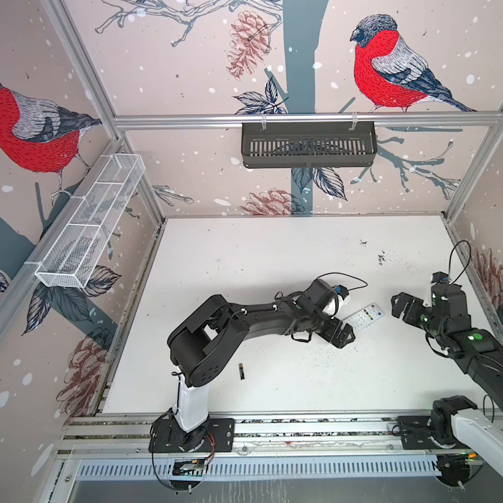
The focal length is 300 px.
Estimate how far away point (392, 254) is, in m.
1.118
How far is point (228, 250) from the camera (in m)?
1.148
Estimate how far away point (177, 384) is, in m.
0.544
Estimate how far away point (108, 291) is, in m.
0.965
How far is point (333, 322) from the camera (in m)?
0.808
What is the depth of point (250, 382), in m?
0.836
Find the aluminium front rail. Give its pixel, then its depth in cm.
(83, 435), 76.8 cm
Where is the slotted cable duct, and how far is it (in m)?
(128, 468), 0.713 m
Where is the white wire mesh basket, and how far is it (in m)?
(70, 259), 0.722 m
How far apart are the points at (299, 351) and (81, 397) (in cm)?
60.3
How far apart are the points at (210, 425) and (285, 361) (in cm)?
24.2
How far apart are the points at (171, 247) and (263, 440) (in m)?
0.749
